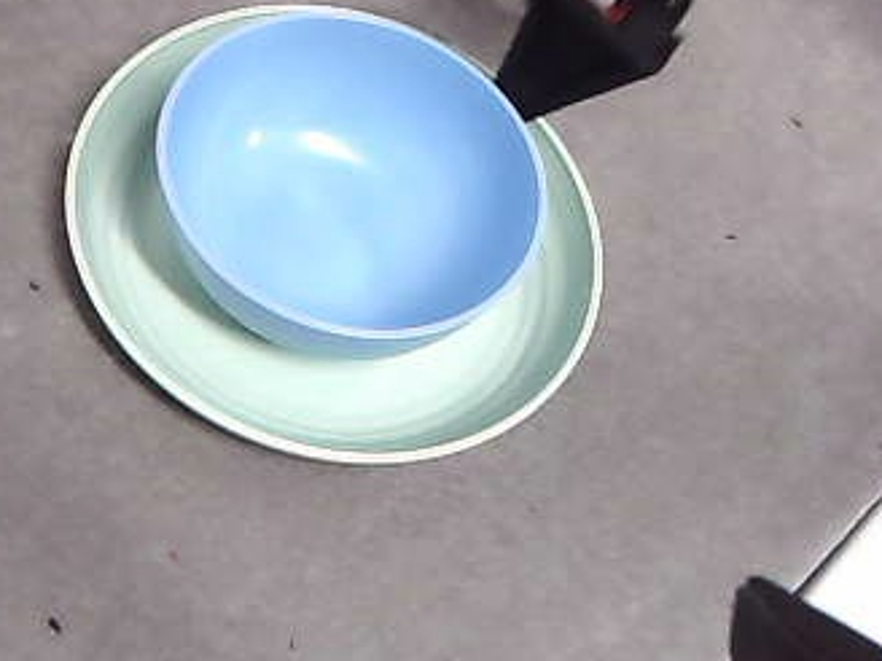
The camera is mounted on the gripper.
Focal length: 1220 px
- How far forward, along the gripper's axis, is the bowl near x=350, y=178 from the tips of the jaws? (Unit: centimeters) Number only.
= 36.1
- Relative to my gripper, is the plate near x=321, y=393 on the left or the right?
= right
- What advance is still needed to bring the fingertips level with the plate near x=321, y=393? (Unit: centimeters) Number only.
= 28.8
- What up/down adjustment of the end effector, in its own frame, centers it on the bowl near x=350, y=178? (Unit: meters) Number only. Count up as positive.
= -0.041
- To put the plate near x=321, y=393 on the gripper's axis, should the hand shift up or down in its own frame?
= down
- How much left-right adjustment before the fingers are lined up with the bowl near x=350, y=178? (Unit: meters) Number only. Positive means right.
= 0.024
